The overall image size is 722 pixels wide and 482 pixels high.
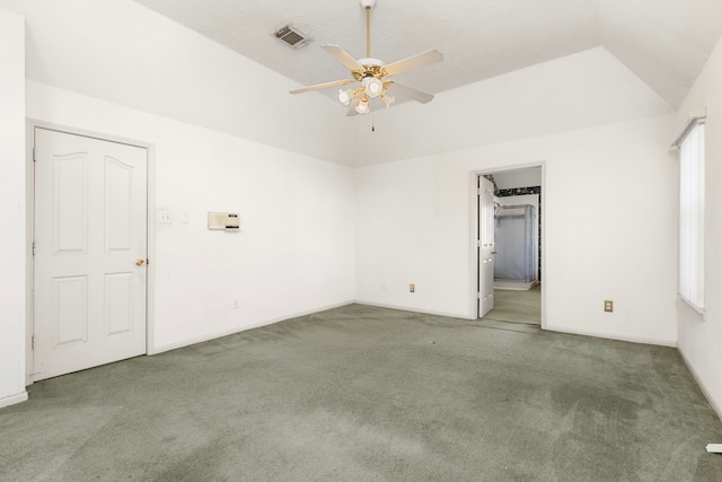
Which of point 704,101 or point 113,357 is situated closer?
point 704,101

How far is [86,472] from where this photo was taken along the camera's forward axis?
5.74 ft

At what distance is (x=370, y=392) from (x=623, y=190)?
11.8 feet

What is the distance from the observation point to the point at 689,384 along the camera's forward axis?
2.74 m

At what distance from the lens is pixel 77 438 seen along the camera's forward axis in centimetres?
204

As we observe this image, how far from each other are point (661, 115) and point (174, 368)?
553cm

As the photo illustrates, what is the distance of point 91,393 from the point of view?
2.64m

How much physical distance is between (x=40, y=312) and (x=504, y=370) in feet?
13.1

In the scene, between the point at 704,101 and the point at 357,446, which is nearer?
the point at 357,446

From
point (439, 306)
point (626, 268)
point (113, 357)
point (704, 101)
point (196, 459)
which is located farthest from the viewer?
point (439, 306)

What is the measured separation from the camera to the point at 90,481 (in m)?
1.68

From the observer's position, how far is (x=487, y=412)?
2.34 m

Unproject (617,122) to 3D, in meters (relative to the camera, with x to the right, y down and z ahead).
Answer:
(2.91, -1.34, 3.94)

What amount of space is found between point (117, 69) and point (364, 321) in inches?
155

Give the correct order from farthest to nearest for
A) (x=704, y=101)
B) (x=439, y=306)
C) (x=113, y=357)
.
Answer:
(x=439, y=306), (x=113, y=357), (x=704, y=101)

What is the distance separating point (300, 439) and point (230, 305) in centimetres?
260

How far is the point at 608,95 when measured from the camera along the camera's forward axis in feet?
12.3

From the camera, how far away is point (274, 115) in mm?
4371

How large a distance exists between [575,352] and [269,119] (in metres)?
4.36

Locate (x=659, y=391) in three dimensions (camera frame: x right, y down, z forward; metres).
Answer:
(2.26, 1.14, 2.63)

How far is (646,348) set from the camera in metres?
3.64

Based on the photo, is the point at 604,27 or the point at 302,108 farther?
the point at 302,108

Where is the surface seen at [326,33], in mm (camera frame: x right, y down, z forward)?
(-311, -1876, 3139)
